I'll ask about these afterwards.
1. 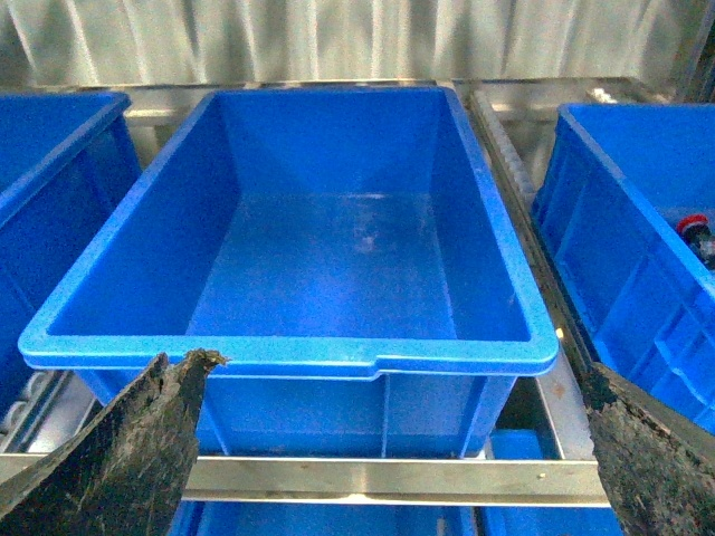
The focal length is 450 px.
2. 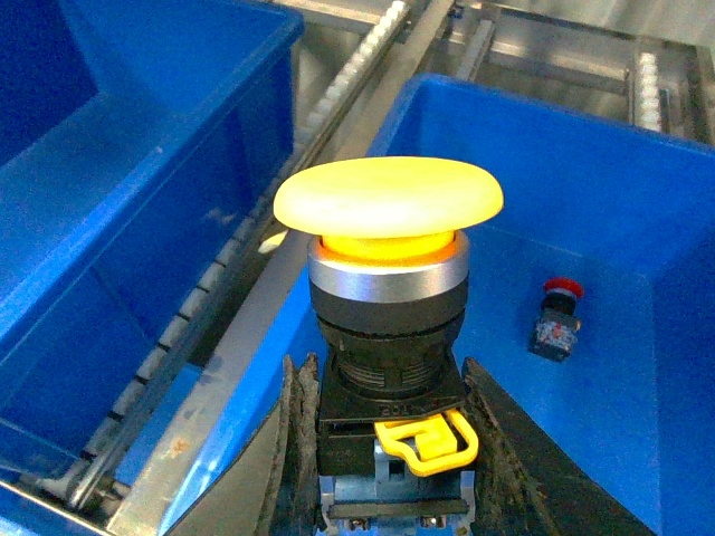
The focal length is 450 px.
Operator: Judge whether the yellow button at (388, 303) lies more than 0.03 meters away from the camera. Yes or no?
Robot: yes
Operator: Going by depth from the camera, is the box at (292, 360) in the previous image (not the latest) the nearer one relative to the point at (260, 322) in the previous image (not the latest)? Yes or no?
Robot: yes
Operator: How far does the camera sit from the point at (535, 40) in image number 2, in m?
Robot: The depth at the point at (535, 40) in image number 2 is 0.902 meters.
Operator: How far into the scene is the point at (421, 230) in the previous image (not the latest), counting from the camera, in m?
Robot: The depth of the point at (421, 230) in the previous image (not the latest) is 0.681 meters.
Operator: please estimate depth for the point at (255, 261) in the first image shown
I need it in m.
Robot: The range from the camera to the point at (255, 261) in the first image shown is 0.627 meters.
